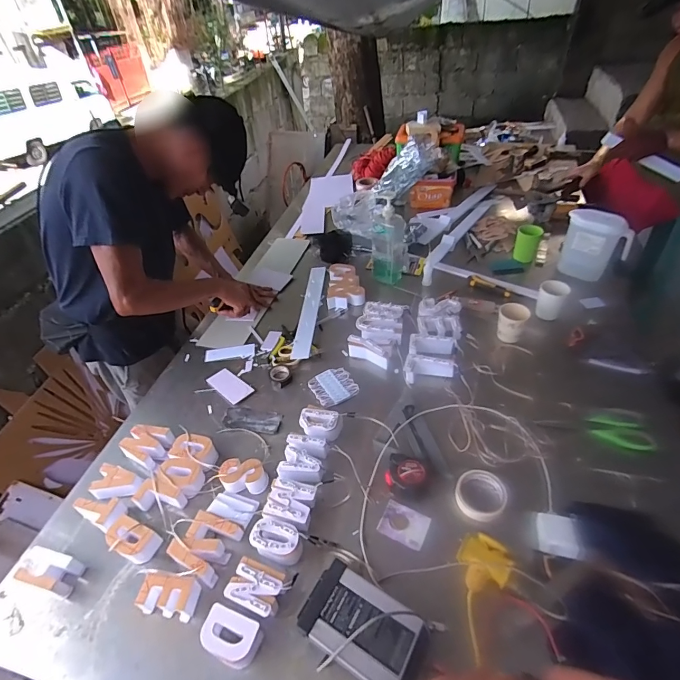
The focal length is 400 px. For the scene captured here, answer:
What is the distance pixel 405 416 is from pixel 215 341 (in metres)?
0.583

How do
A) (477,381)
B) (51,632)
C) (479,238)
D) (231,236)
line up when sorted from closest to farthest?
(51,632) → (477,381) → (479,238) → (231,236)

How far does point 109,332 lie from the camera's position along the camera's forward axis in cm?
105.9

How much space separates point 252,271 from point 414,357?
2.362ft

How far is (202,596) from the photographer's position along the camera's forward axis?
0.676m

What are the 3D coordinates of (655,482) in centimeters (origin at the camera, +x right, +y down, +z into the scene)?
(60.4, 27.3, 76.6)

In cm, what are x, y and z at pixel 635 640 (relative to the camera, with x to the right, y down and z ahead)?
(41.6, 42.3, 56.3)

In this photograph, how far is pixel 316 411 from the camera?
0.876m

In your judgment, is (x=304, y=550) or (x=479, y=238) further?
(x=479, y=238)

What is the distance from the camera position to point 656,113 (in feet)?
5.437

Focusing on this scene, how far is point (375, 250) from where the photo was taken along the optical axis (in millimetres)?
1243

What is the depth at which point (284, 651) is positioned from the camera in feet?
2.021

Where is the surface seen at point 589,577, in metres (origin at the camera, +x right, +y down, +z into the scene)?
(0.375, 0.357, 0.601)

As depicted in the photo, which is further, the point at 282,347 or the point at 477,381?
the point at 282,347

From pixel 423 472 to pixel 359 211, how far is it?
3.467 feet

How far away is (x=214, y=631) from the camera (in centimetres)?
60.3

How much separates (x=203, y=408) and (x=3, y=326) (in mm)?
911

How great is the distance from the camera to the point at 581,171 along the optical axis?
1646mm

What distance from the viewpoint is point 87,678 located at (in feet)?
2.041

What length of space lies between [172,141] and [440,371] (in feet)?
2.934

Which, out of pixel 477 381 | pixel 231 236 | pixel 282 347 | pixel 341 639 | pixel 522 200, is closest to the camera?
pixel 341 639

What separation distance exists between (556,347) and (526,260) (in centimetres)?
39.9

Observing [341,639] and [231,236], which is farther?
[231,236]
